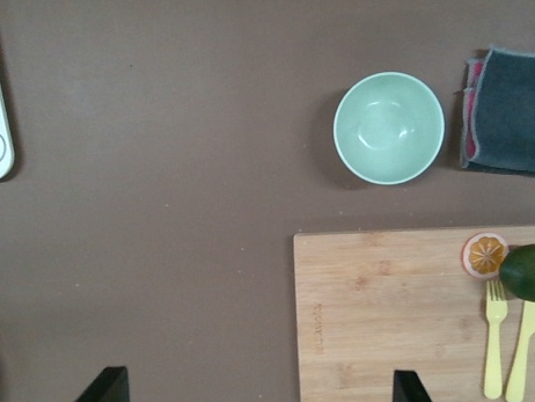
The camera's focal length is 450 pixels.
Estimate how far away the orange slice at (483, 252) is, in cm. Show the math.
Physical size ≈ 5.8 cm
Edge pixels: (472, 276), (493, 233)
Size in the image = sqrt((493 - 472)^2 + (276 - 233)^2) = 48 px
Distance from the camera = focal length * physical size / size in the image = 450 * 5.8 / 48 = 54.4 cm
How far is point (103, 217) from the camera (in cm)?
55.8
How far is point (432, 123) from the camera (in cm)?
49.3
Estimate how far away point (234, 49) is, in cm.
52.5
